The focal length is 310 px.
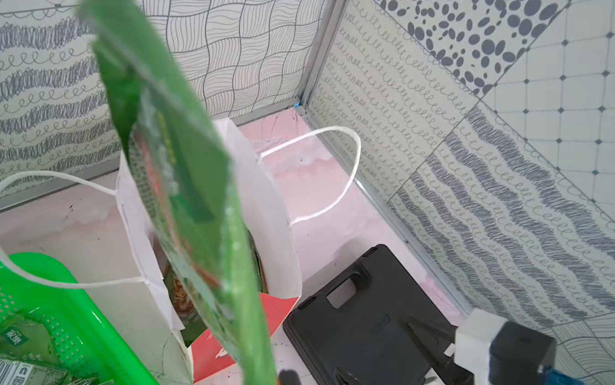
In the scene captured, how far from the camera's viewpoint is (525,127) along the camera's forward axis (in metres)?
0.512

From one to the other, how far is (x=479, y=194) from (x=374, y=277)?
0.249 meters

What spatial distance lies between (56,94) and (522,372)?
589 millimetres

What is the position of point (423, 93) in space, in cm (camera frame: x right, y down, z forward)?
(21.2, -17.1, 61.6)

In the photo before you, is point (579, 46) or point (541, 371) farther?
point (579, 46)

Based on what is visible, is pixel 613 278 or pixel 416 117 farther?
pixel 416 117

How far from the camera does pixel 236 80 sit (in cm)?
65.1

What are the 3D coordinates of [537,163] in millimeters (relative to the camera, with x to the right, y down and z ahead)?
(349, -39, 515)

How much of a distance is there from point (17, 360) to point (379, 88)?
2.390 ft

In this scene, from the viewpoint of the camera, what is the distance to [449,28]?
1.788 feet

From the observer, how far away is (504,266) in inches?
24.09

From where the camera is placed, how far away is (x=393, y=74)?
64.6 centimetres

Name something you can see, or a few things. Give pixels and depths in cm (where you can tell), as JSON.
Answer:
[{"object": "basket", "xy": [127, 356], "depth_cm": 32.4}, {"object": "bag", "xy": [272, 205]}]

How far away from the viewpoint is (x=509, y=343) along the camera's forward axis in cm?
19.2

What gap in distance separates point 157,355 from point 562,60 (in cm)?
67.1

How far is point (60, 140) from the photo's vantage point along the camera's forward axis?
0.471 m

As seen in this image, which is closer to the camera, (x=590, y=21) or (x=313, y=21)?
(x=590, y=21)

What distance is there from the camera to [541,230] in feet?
1.784
